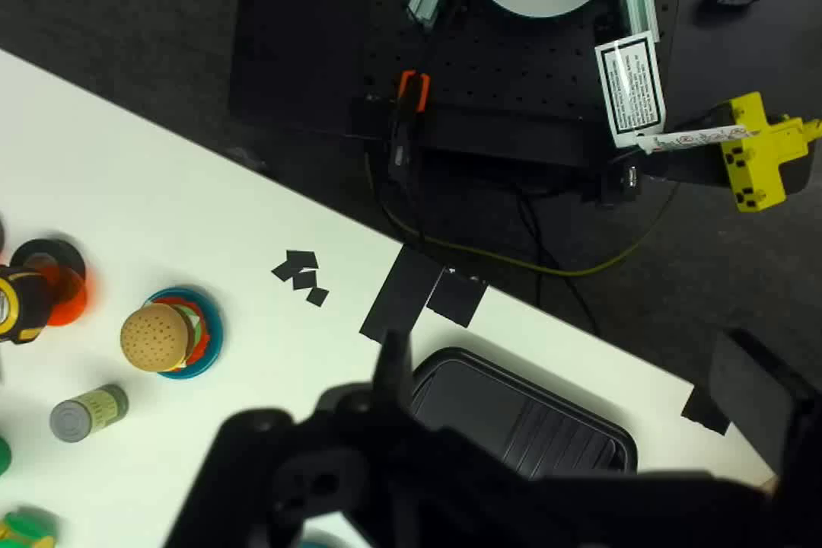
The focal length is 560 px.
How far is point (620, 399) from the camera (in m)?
0.593
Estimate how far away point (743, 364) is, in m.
0.142
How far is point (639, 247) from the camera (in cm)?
140.8
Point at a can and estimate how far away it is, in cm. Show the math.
Position in the image: (81, 415)
Edges: (80, 395), (97, 430)
Apparent size = √((97 - 80)² + (430 - 395)²) = 39 px
Actual size ≈ 3.9 cm
Depth = focal length · actual size / apparent size = 560 · 3.9 / 39 = 56.0 cm
